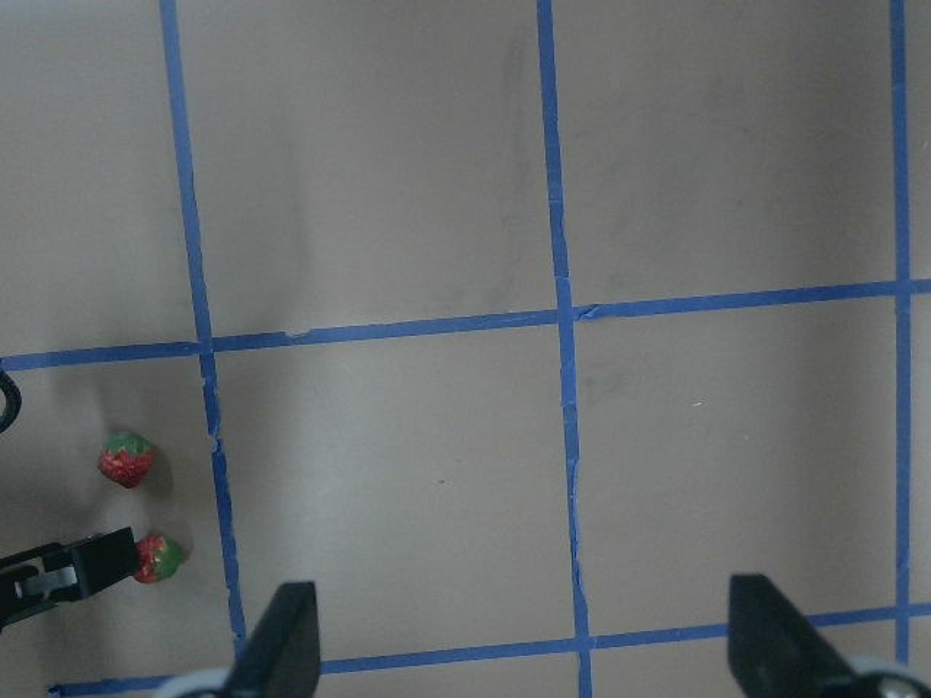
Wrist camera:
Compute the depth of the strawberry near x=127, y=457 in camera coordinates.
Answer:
I'd say 431 mm.
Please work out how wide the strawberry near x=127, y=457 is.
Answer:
Roughly 28 mm.
